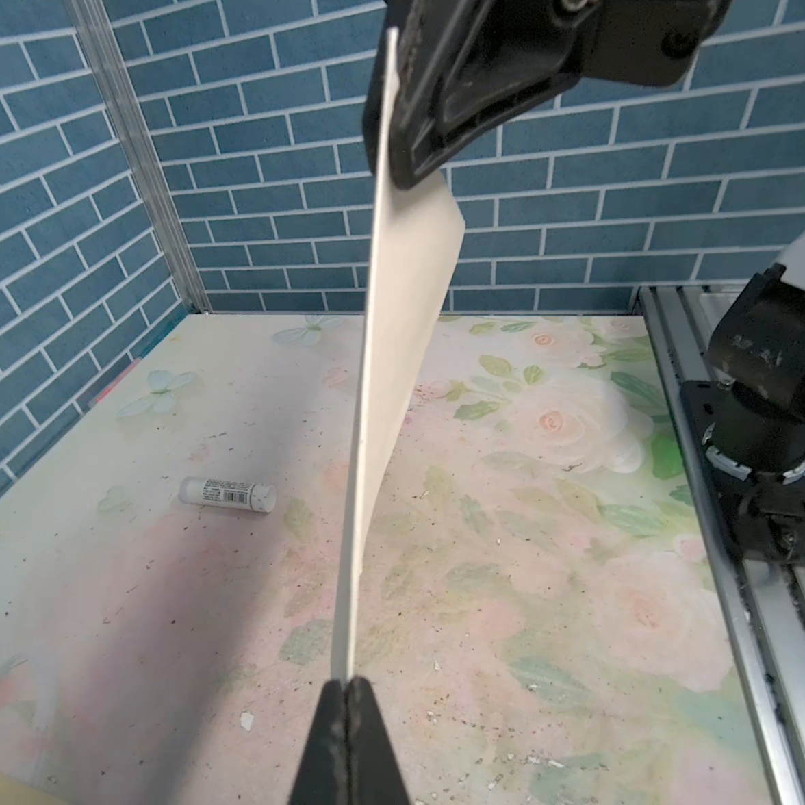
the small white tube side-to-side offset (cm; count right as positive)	-14.2
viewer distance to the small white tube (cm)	46.8
